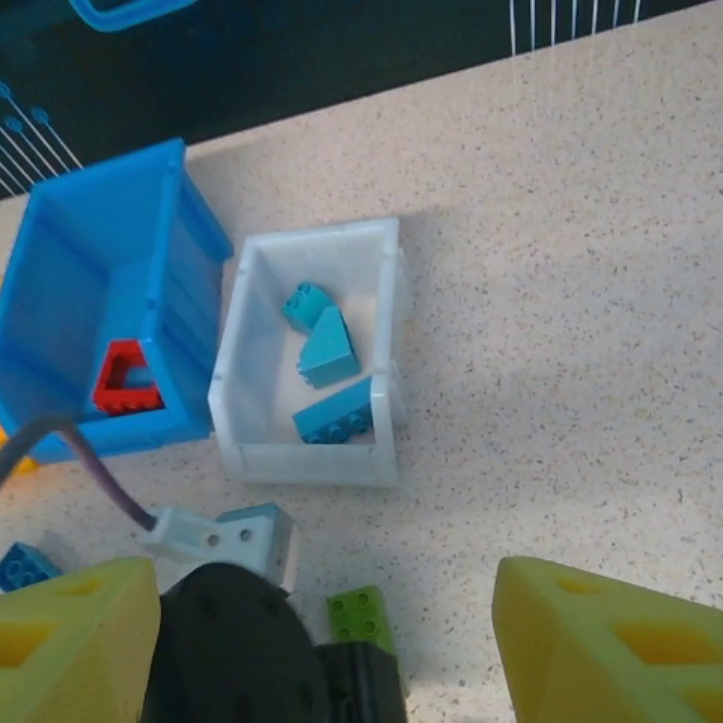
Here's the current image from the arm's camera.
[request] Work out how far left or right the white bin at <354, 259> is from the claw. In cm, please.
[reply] Around 2.6 centimetres right.
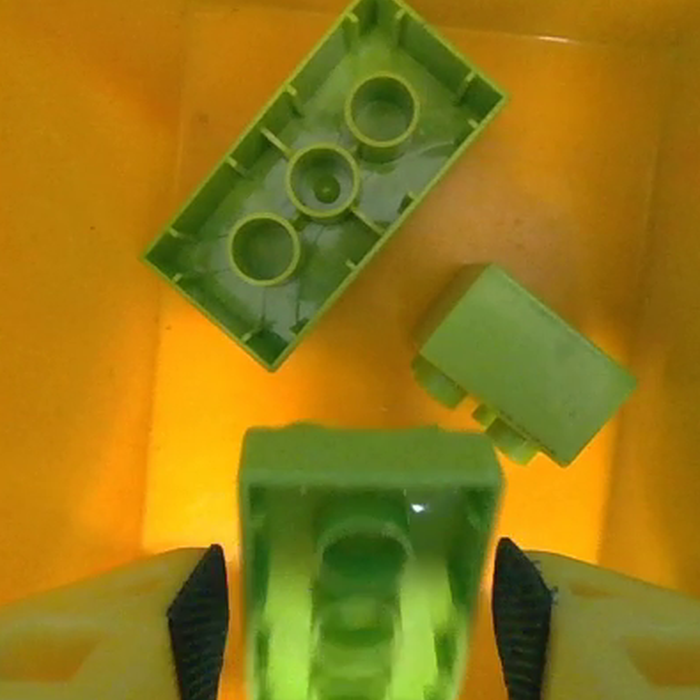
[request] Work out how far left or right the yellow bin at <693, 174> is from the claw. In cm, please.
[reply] Around 5.7 centimetres right.
